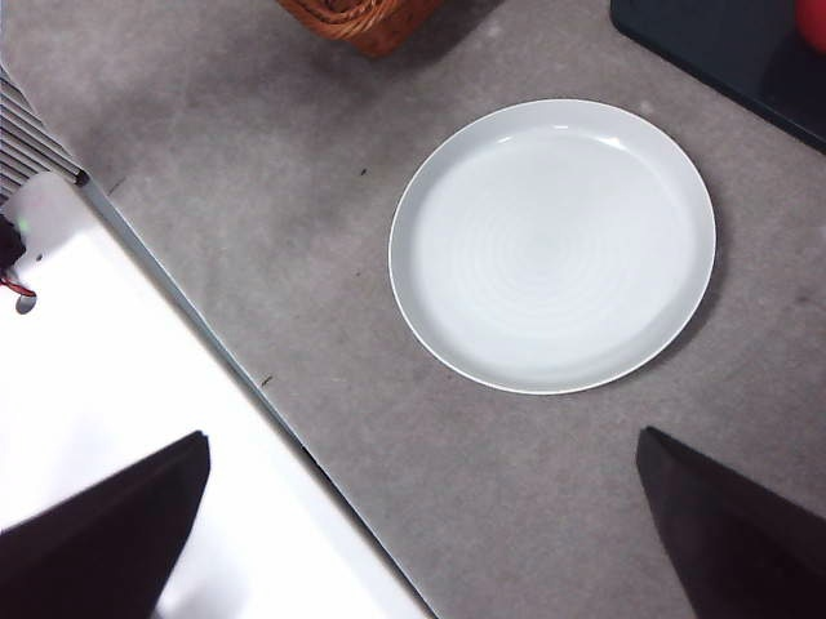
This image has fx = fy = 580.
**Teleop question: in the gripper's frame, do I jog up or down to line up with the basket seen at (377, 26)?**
up

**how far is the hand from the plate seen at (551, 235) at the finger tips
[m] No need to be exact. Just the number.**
0.25

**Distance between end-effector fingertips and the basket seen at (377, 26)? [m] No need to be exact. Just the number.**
0.35

